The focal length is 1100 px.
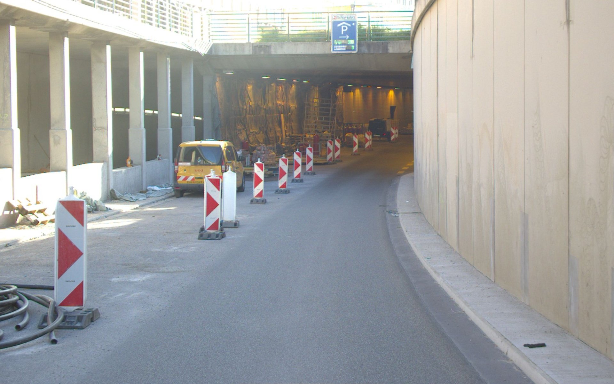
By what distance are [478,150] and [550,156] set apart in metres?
5.37

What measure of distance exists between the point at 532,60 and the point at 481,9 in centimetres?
421

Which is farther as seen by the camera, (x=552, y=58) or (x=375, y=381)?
(x=552, y=58)

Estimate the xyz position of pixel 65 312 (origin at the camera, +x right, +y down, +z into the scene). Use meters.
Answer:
(-2.27, 1.17, 10.37)

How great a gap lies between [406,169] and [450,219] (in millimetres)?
29248

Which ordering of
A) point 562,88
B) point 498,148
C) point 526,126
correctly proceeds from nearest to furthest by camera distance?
point 562,88 → point 526,126 → point 498,148

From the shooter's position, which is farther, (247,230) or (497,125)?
(247,230)

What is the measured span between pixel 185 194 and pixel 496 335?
2614 cm

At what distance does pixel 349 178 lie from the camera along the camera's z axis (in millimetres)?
43838

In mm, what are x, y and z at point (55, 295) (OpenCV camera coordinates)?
(-2869, 1223, 12590)

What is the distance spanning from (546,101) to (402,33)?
38.0m

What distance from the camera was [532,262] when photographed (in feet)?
37.2

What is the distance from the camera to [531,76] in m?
11.3

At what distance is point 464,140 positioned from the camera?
1756cm

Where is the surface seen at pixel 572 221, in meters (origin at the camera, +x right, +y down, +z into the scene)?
(2.31, 0.29, 9.47)

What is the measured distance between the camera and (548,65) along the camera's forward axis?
34.0 feet

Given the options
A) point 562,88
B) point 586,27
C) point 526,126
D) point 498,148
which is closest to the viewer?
point 586,27

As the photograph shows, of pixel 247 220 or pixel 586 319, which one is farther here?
pixel 247 220

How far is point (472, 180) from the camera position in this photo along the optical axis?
16.4 m

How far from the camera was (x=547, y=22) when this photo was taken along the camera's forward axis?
10339mm

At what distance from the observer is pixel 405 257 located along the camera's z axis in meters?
18.0

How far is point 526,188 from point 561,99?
6.58ft

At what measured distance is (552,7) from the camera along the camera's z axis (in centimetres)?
1016
